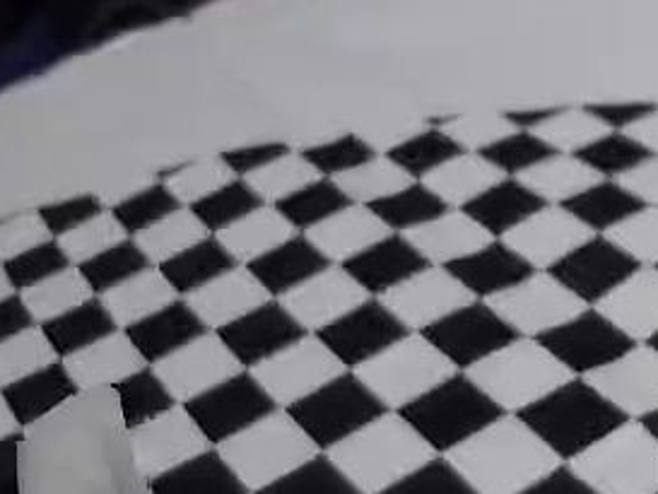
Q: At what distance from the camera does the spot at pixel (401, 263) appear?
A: It's 367 millimetres away.
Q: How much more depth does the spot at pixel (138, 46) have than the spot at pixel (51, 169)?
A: By about 69 millimetres.
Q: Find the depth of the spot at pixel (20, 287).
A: Its depth is about 395 millimetres.
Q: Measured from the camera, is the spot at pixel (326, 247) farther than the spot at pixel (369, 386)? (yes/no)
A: yes
